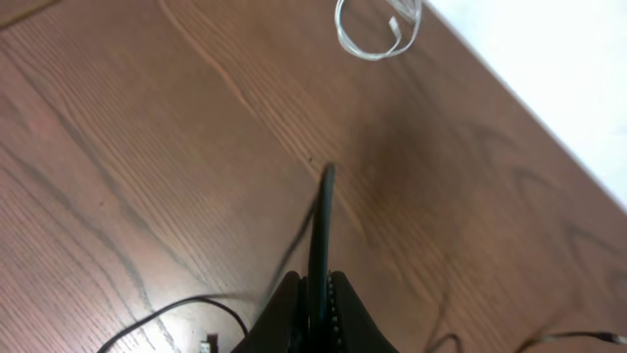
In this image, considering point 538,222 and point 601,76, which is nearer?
point 601,76

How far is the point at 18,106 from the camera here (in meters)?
0.389

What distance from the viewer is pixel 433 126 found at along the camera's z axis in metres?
0.479

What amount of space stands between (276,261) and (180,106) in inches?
9.43

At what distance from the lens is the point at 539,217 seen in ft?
1.557

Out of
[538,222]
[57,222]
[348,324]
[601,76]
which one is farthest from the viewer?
[538,222]

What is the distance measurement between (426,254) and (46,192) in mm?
482

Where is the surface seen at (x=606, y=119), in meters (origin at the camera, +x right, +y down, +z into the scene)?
(0.404, -0.080, 0.437)

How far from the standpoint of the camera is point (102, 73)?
0.415 meters

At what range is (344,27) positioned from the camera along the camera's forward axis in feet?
1.615

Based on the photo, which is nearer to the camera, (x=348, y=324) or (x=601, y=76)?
(x=348, y=324)

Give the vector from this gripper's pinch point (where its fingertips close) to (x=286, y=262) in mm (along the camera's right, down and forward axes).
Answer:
(-36, 73, 305)

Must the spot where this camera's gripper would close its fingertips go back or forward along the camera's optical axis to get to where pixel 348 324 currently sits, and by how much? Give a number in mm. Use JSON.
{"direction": "back", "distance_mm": 31}

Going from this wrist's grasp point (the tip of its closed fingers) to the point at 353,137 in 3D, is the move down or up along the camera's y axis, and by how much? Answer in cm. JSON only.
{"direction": "up", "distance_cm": 8.9}

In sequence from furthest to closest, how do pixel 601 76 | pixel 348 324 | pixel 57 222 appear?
pixel 601 76
pixel 57 222
pixel 348 324

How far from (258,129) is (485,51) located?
15.19 inches

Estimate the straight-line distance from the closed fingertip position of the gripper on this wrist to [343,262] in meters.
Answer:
0.328

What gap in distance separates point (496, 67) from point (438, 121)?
0.144 m

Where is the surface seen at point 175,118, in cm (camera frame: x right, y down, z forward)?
(-18.4, -7.8, 41.8)

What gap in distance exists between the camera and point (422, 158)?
0.464 metres

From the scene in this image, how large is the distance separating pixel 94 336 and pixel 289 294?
0.392 metres

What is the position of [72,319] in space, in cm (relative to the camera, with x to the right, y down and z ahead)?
(-27.0, 15.8, 35.0)

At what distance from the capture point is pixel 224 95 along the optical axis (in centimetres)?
43.5

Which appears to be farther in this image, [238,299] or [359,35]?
[359,35]

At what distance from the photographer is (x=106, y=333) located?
35.2 centimetres

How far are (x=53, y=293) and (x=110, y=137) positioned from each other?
0.189 m

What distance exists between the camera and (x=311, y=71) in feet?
1.528
